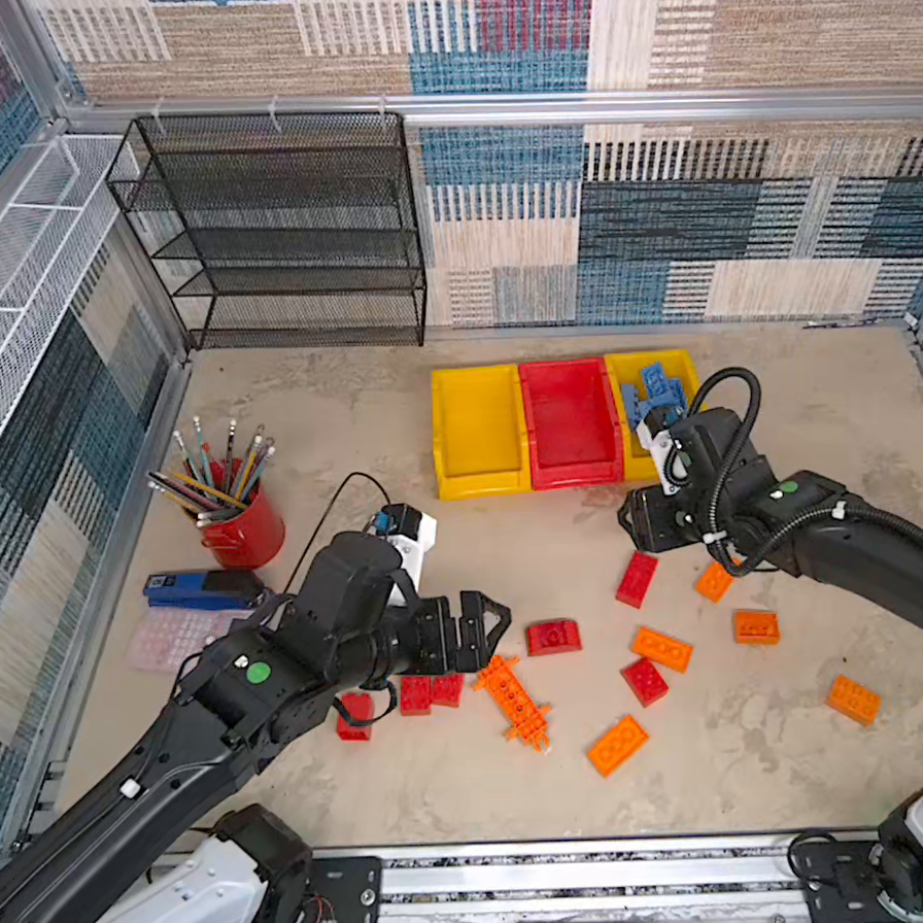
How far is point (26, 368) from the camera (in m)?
0.74
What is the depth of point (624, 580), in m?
0.95
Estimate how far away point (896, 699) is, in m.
0.87
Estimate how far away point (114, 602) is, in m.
0.96
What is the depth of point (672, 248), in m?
1.16
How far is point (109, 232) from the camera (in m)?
0.87
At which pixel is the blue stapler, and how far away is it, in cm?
(162, 589), 92.4 cm
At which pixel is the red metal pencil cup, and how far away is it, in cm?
(241, 544), 91.3 cm
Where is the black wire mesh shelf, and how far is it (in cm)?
(258, 231), 112.4 cm
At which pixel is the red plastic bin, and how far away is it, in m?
(583, 423), 1.132 m
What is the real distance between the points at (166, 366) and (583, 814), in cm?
91.9
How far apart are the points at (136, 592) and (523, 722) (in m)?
0.49
